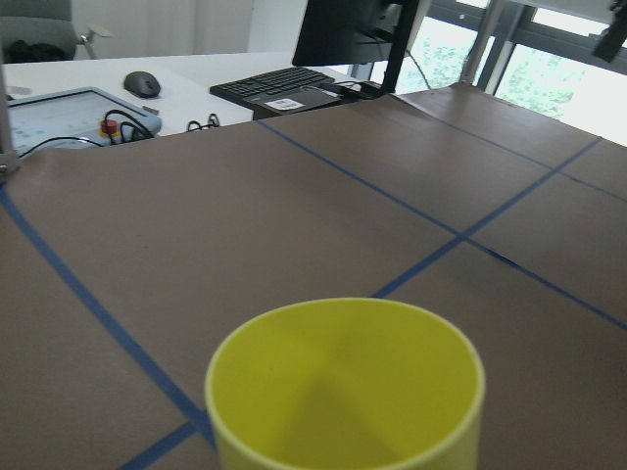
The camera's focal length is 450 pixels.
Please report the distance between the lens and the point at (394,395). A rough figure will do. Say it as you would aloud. sixteen centimetres
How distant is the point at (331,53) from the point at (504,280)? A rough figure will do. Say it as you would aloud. seventy-two centimetres
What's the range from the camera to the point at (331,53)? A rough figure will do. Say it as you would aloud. one hundred four centimetres
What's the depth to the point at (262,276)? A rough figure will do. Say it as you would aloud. forty-four centimetres
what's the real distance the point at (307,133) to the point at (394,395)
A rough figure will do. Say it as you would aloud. sixty-five centimetres
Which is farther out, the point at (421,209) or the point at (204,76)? the point at (204,76)
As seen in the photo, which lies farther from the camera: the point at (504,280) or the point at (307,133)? the point at (307,133)
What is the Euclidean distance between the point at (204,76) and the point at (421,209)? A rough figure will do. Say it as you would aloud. eighty-five centimetres
